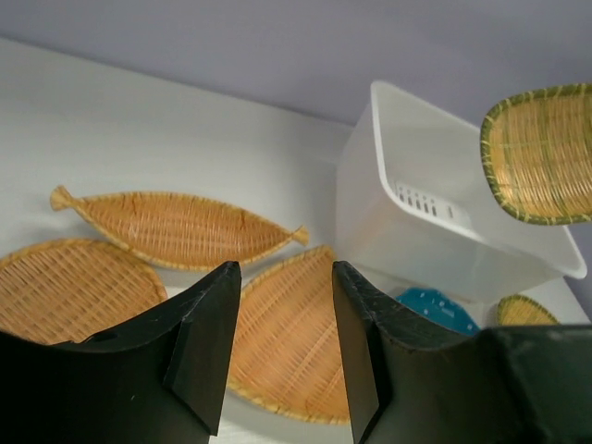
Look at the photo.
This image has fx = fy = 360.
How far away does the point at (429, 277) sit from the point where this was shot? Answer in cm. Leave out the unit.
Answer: 54.1
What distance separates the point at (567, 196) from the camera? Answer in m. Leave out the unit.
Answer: 0.413
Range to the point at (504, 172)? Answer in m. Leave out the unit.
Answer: 0.434
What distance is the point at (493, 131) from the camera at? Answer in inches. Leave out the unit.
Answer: 17.3
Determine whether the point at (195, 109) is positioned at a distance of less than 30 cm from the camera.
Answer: No
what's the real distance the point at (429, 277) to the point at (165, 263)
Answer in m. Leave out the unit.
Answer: 0.374
